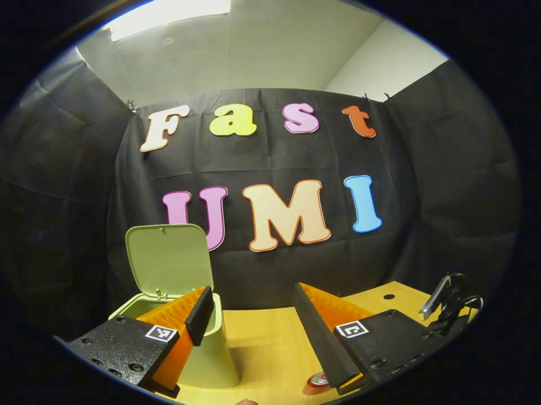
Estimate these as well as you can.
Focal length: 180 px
Comparing the spot at pixel (x=203, y=83) with the spot at pixel (x=345, y=205), the nearer to the camera is the spot at pixel (x=345, y=205).
The direct distance between the spot at pixel (x=345, y=205) and the spot at pixel (x=239, y=265) works out to 54.0 cm.
The camera is separated from the spot at pixel (x=237, y=113) by 80.2 cm.
Between the spot at pixel (x=389, y=170) and the spot at pixel (x=203, y=83), the distance is 207.4 cm.
Relative to the spot at pixel (x=239, y=265), the spot at pixel (x=383, y=146) is further back by 11.4 cm.
The real-world distance between the spot at pixel (x=383, y=146) and the spot at pixel (x=240, y=186) is approximately 80.2 cm.
Relative to the camera, the spot at pixel (x=389, y=170) sits at a depth of 78.4 cm.
From the lens, the spot at pixel (x=240, y=186) is about 73.5 cm away.
